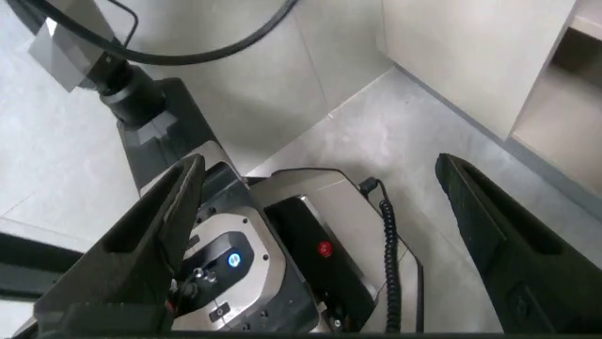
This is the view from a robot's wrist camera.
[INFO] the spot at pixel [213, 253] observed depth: 0.384 m
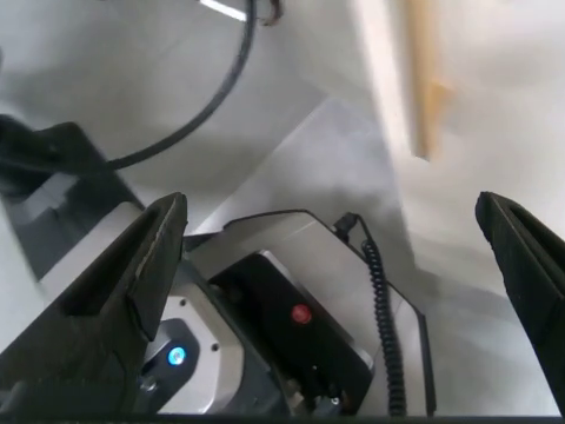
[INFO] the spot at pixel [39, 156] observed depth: 0.429 m
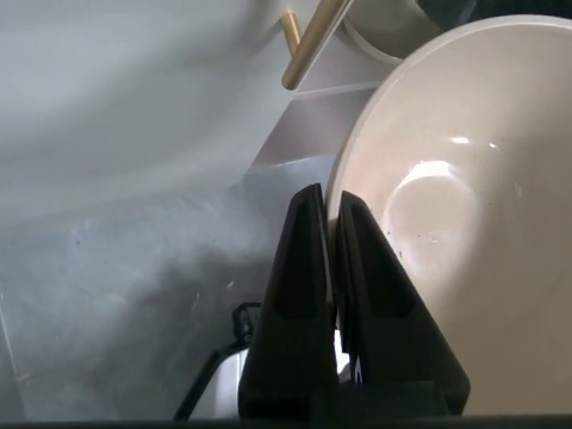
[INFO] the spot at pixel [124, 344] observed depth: 0.696 m
